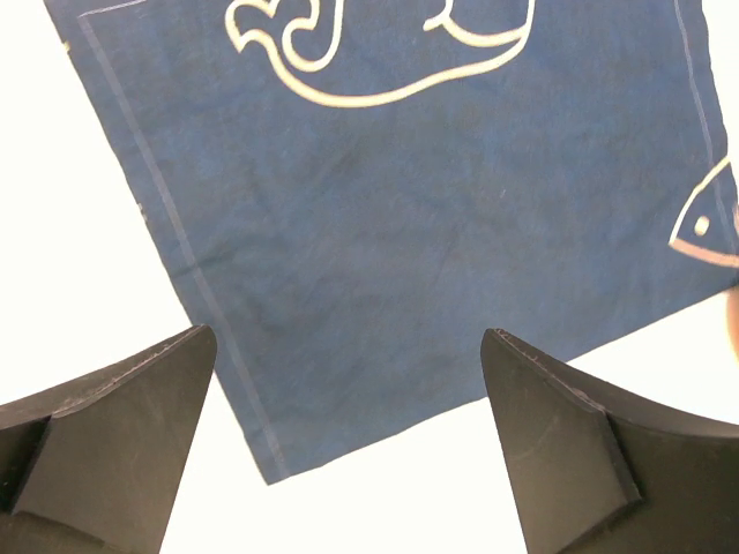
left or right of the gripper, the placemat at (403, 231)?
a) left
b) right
b) right
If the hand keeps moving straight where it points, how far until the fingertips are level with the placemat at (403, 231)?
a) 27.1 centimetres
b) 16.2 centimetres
b) 16.2 centimetres
